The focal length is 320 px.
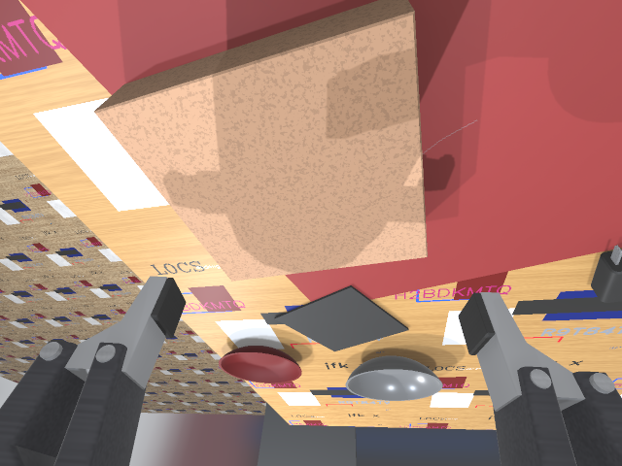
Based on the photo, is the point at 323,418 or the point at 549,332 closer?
the point at 549,332

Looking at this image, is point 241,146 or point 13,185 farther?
point 13,185

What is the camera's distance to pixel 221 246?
208 millimetres

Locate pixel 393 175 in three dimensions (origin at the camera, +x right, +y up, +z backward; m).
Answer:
(0.041, 0.029, -0.158)

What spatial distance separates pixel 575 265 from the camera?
0.814 feet

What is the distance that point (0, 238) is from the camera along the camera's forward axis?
1.802 metres

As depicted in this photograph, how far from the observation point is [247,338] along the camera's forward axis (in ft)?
1.265

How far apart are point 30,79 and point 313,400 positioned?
56.0cm

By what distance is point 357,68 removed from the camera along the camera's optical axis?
0.403 feet

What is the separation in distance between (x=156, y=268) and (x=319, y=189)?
0.644 ft

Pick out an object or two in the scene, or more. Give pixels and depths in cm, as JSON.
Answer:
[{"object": "tile", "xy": [342, 319], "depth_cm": 33.0}, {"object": "bowl", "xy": [260, 365], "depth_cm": 43.6}, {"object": "box", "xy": [290, 145], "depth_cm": 14.9}]

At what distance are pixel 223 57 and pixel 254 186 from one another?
61 millimetres

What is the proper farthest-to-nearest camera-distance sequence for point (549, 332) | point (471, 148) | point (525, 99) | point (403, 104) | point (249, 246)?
point (549, 332), point (249, 246), point (471, 148), point (525, 99), point (403, 104)

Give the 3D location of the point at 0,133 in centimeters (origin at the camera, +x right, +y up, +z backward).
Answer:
(-18.9, 6.1, -19.4)

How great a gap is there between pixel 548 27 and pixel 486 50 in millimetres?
24

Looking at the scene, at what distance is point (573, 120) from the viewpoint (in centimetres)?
16.4

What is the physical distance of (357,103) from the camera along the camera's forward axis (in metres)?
0.133

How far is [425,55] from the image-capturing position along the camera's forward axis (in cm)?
14.7
